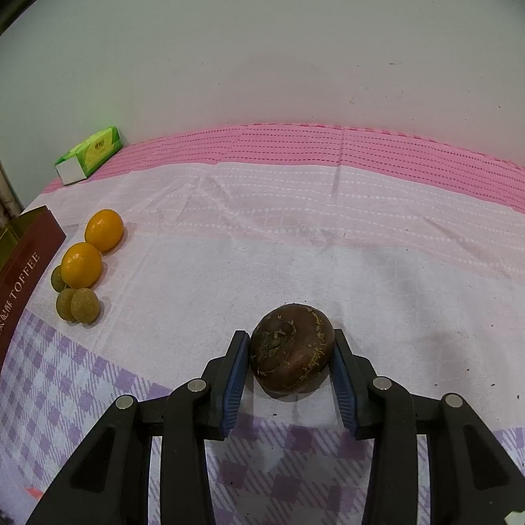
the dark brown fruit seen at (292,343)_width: 1.6 inches
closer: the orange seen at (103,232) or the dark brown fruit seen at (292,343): the dark brown fruit
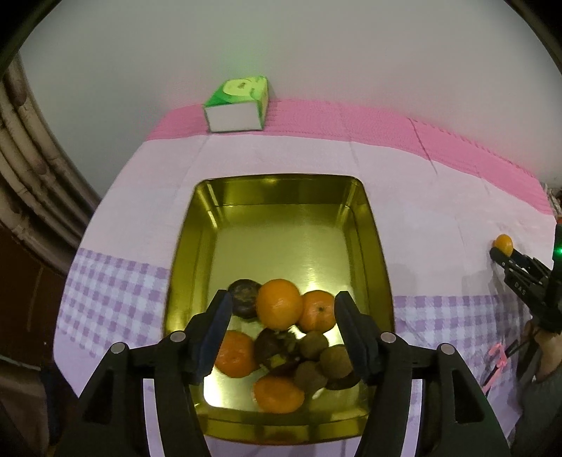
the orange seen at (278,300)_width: 1.4 inches
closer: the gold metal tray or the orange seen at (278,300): the orange
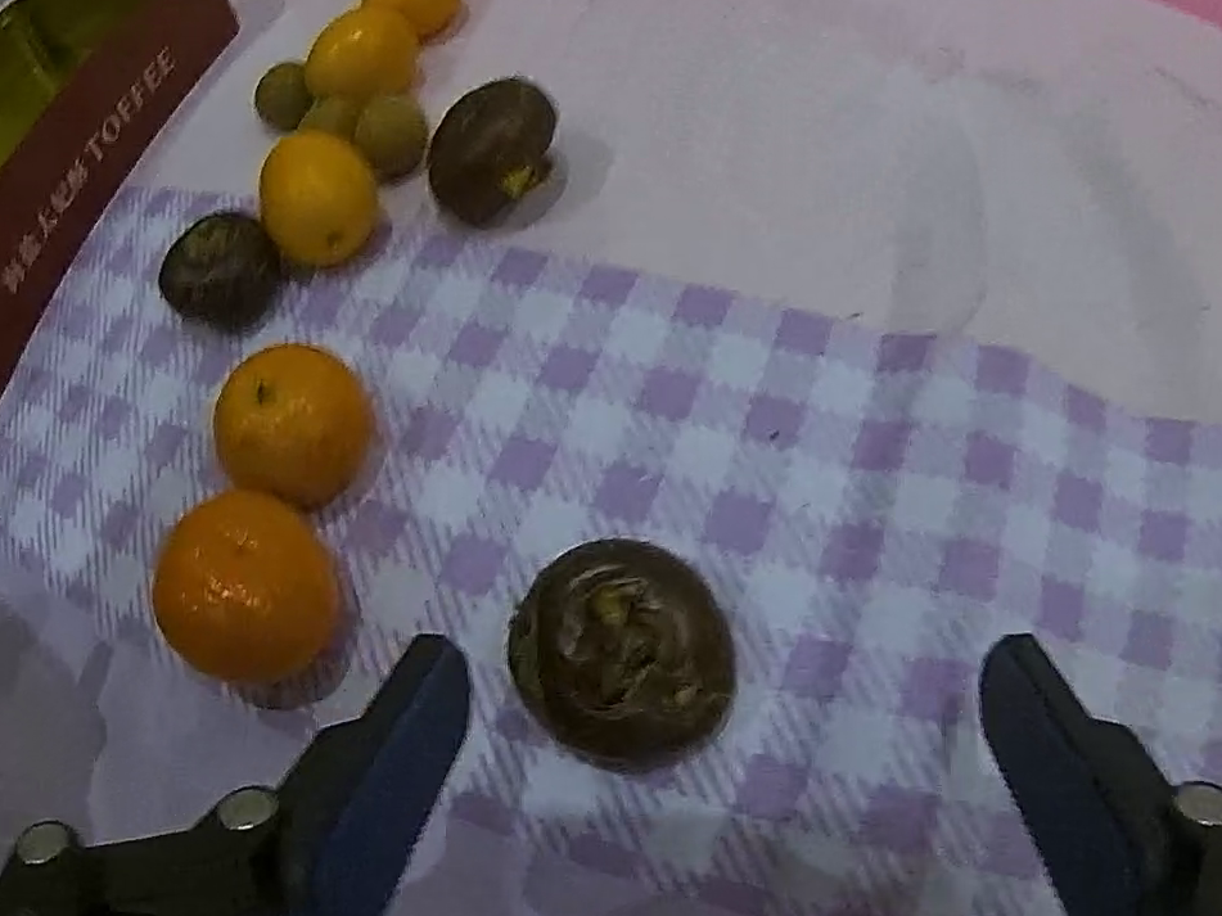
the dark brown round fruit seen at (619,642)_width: 1.5 inches
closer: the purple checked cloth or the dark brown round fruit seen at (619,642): the dark brown round fruit
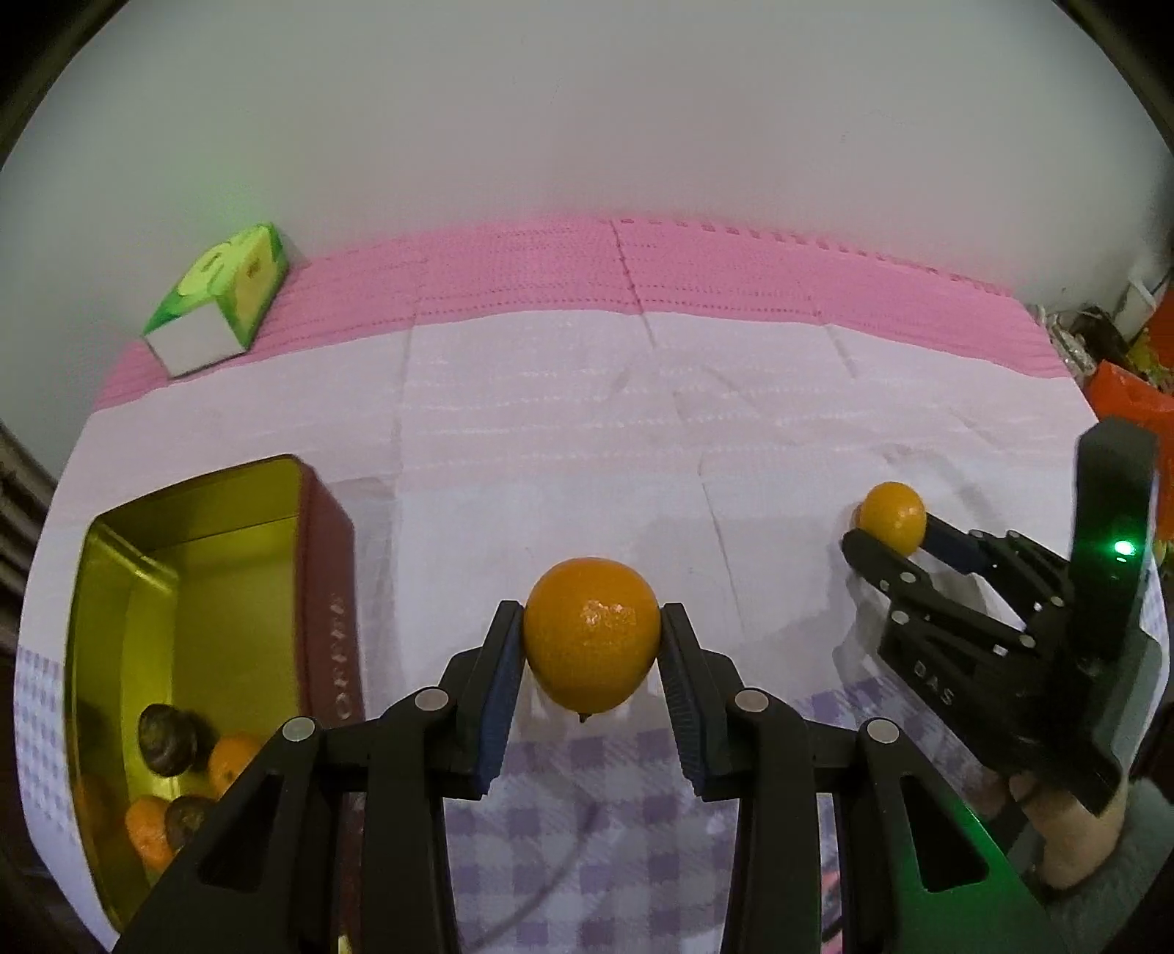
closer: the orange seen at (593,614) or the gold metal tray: the orange
